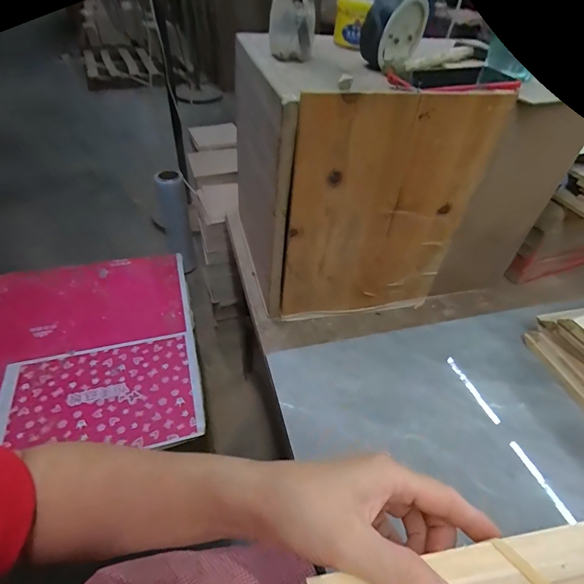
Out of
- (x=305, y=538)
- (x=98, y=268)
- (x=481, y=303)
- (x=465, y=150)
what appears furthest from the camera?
(x=98, y=268)

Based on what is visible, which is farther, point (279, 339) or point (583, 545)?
point (279, 339)

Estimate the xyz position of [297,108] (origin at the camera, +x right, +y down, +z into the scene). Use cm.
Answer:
(0.7, -20.9, 42.5)

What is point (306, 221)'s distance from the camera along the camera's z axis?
529 mm

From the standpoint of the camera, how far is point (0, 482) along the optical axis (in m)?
0.256

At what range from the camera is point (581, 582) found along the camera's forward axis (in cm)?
21.9

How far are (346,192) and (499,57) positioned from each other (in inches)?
11.56

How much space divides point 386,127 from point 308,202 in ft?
0.435

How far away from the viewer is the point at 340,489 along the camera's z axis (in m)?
0.221

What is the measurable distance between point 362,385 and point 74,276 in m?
0.844

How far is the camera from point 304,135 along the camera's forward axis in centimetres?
44.4

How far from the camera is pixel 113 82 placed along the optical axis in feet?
7.372

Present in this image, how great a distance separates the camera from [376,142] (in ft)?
1.533

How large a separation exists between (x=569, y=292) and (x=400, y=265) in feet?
1.294

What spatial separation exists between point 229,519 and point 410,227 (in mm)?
486

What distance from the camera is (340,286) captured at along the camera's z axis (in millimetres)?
645

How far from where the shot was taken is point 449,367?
597 millimetres

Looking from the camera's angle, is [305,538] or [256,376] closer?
[305,538]

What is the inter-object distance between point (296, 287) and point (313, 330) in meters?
0.101

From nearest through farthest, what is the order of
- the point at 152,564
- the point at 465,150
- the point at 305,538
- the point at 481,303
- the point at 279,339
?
the point at 305,538, the point at 152,564, the point at 465,150, the point at 279,339, the point at 481,303

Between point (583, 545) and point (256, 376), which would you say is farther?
point (256, 376)

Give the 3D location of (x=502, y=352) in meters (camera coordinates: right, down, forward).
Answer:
(0.354, 0.101, 0.626)

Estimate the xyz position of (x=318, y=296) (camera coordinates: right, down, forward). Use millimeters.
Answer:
(46, 7, 649)
